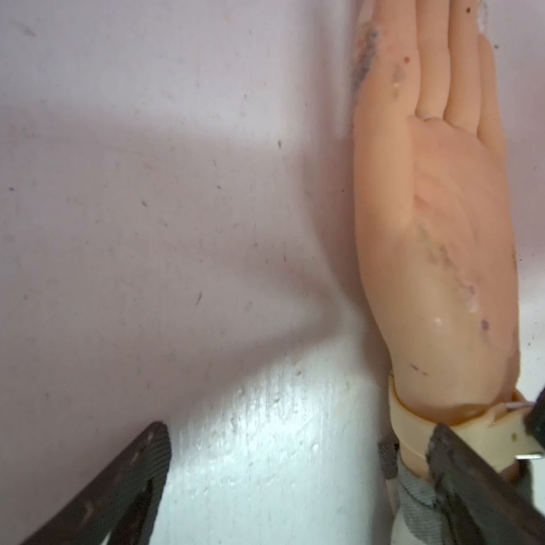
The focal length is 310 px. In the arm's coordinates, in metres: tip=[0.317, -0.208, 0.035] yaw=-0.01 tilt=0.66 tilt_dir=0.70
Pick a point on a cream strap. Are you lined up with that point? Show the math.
Cream strap: at (493, 434)
Where the gripper would land if it went straight down: (262, 409)
Offset right in the image: about 0.074 m
Offset up in the image: about -0.008 m
Image right, in the arm's axes = (cos(yaw), sin(yaw)) = (cos(-0.01), sin(-0.01)) = (1.000, -0.010)
Image up, in the arm's axes = (-sin(yaw), cos(yaw)) = (0.010, 1.000)
Move = offset right * image right + offset up * image up = 0.074 * (1.000, -0.010) + (-0.008) * (0.010, 1.000) = (0.074, -0.009) m
New position = tip + move = (0.317, -0.208) + (0.074, -0.009) = (0.391, -0.217) m
Distance to move = sqrt(0.074^2 + (-0.009)^2) = 0.075 m
Lined up (within 0.02 m)? 0.075 >= 0.02, so no
